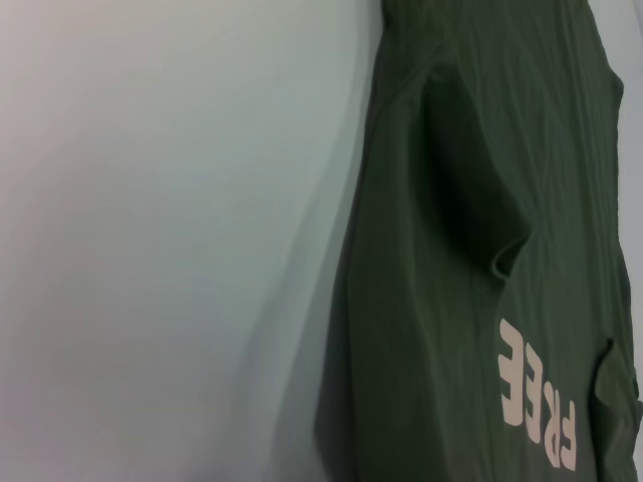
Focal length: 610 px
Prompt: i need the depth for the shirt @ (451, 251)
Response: around 283 millimetres

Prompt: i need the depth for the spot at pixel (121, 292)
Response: around 140 millimetres

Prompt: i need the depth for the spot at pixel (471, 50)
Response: around 349 millimetres

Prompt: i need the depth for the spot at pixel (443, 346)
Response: around 264 millimetres

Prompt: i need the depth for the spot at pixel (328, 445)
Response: around 196 millimetres

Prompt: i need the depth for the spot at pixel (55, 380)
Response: around 124 millimetres

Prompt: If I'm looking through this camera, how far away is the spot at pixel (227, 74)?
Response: around 180 millimetres

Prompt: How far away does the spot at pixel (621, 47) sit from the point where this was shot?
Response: around 839 millimetres

